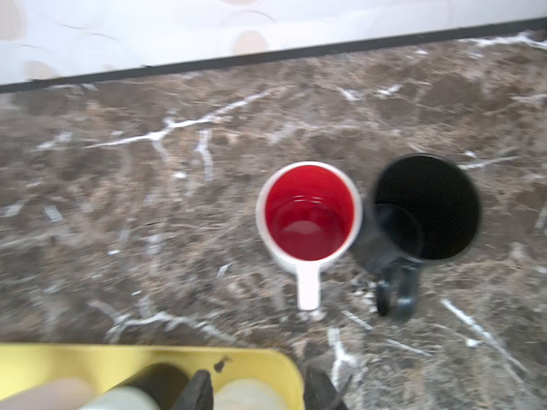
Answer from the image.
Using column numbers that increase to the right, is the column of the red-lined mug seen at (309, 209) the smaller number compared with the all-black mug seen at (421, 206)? Yes
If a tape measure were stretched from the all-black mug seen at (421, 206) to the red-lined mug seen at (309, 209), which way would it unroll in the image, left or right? Left
